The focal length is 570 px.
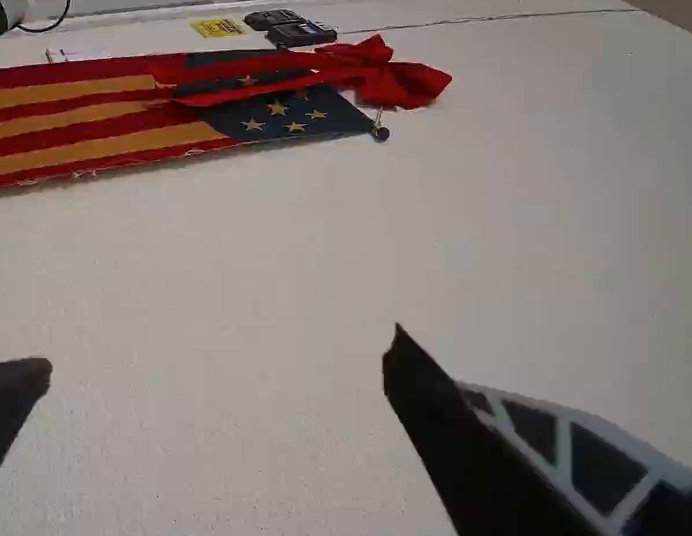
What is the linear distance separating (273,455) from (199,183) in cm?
38.9

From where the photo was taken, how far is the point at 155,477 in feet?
1.377

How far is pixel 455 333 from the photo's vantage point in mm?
596

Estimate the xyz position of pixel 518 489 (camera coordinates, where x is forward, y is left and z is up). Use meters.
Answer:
(0.085, -0.025, -0.032)

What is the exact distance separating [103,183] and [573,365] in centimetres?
57.6

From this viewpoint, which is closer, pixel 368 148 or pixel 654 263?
pixel 654 263

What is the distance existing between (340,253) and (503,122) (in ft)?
1.584

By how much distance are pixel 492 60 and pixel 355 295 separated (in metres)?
0.813

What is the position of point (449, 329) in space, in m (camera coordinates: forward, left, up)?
(0.600, -0.106, -0.063)

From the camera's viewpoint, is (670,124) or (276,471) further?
(670,124)

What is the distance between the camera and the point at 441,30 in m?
1.320

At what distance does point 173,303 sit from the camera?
0.553 m

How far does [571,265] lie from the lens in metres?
0.716

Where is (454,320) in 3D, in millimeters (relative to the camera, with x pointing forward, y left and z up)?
(611, -113, -54)

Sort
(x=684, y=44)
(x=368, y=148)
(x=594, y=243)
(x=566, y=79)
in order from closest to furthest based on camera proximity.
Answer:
(x=594, y=243) → (x=368, y=148) → (x=566, y=79) → (x=684, y=44)

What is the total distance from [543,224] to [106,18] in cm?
99.1

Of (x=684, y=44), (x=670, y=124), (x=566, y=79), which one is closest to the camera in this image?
(x=670, y=124)

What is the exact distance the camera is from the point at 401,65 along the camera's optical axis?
1.030m

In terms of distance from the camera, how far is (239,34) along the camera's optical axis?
3.738 feet

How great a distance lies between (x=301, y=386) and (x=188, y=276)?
0.577ft

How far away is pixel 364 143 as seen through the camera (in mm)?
858

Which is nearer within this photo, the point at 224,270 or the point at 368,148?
the point at 224,270

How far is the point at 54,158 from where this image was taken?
0.691m
